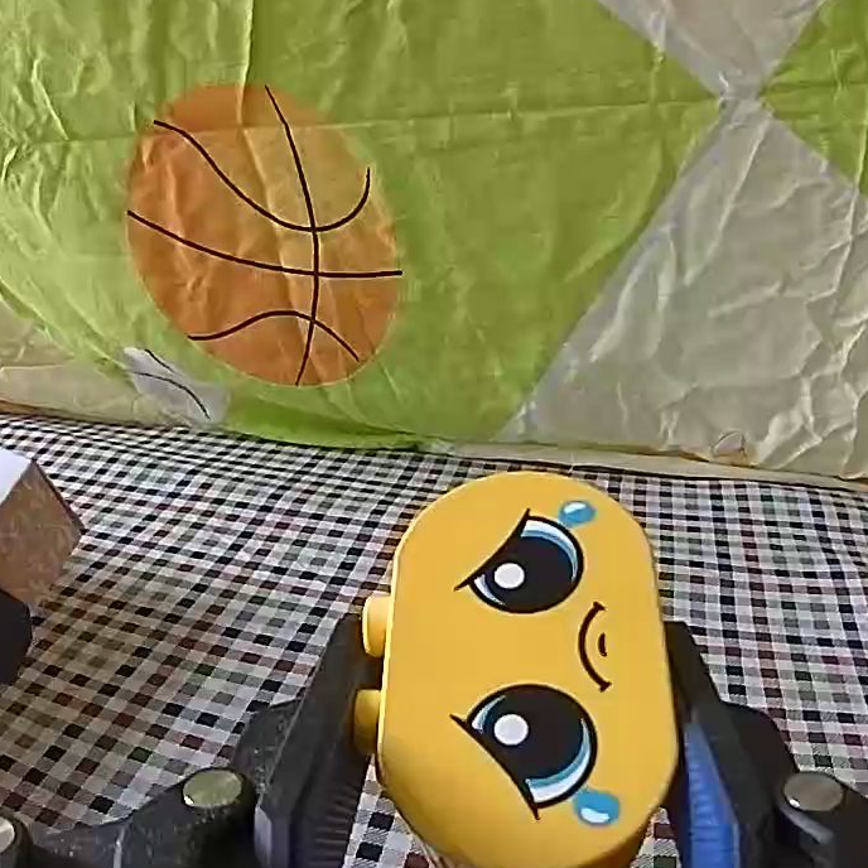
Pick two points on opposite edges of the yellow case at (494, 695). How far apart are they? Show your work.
Physical span ≈ 4.1 cm
Opposite edges: (357, 715), (668, 671)
Span in pixels = sqrt((668 - 357)^2 + (715 - 671)^2) = 314 px
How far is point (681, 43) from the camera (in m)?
0.33
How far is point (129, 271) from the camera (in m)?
0.38
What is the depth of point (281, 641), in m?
0.28
